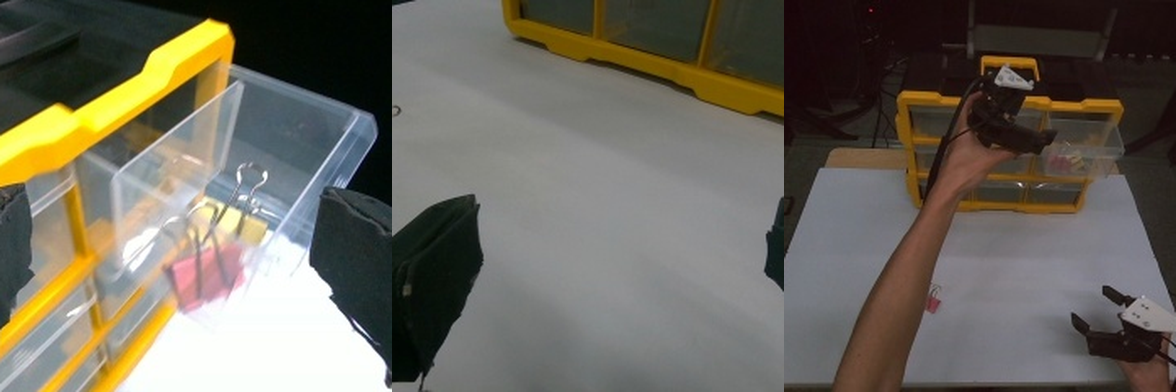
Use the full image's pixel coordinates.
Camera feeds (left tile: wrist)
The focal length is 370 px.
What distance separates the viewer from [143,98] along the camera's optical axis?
0.576 ft

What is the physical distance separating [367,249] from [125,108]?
0.390 feet

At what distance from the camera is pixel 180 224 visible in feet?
0.50

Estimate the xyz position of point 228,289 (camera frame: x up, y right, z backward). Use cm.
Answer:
(-4.2, 1.3, -16.6)

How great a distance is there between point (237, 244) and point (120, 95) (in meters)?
0.09

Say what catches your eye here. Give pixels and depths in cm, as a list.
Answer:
- pink binder clip (205, 273): 16.7 cm

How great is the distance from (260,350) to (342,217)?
0.36m

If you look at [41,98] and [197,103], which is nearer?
[41,98]

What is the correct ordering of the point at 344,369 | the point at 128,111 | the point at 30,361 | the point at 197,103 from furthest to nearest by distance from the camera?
the point at 344,369 > the point at 197,103 > the point at 30,361 > the point at 128,111

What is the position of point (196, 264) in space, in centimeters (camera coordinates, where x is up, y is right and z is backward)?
(-3.1, -0.1, -16.6)

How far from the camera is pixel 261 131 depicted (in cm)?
24.1

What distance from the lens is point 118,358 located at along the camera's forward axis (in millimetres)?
350

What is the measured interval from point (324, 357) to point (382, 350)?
1.225 feet

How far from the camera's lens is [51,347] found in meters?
0.22

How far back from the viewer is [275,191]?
0.26 m

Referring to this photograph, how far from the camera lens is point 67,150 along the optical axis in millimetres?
143

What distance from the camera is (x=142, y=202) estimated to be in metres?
0.15

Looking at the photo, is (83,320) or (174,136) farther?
(83,320)
